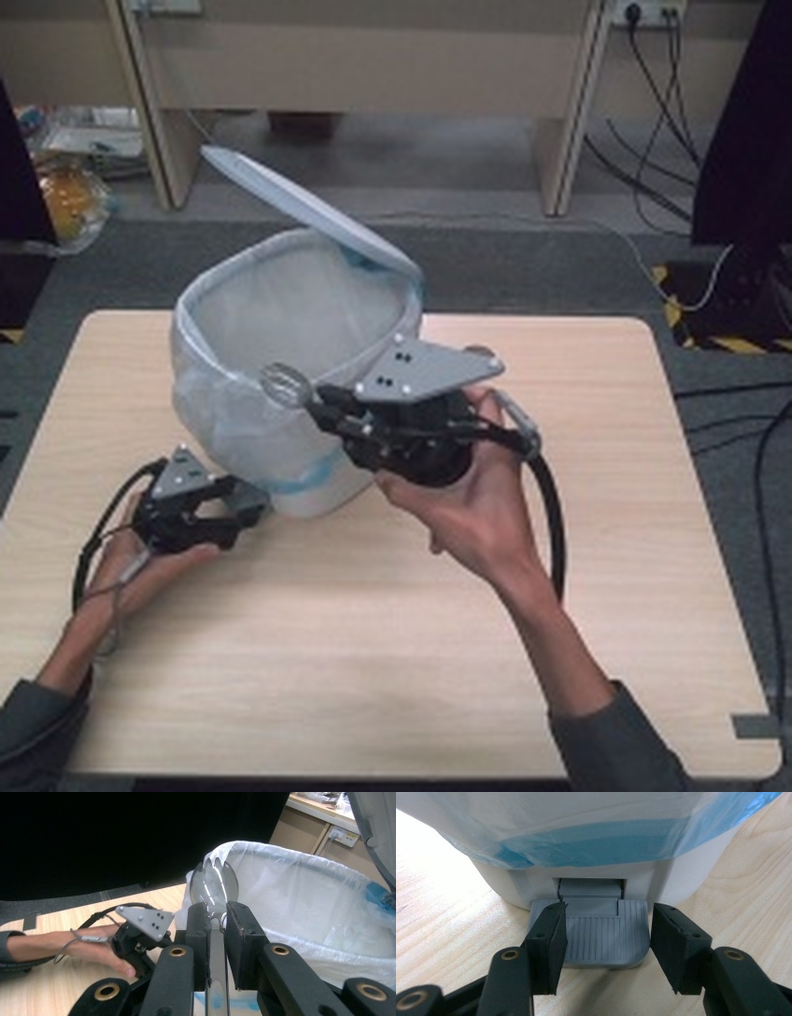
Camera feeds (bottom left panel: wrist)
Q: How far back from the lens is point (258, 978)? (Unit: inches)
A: 3.0 in
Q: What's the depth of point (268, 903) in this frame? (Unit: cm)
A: 33.8 cm
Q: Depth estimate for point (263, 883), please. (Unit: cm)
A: 32.2 cm
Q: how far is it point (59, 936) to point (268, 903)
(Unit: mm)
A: 329 mm
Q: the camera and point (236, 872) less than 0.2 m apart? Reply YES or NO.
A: NO
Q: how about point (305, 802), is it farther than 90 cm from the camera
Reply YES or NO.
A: YES
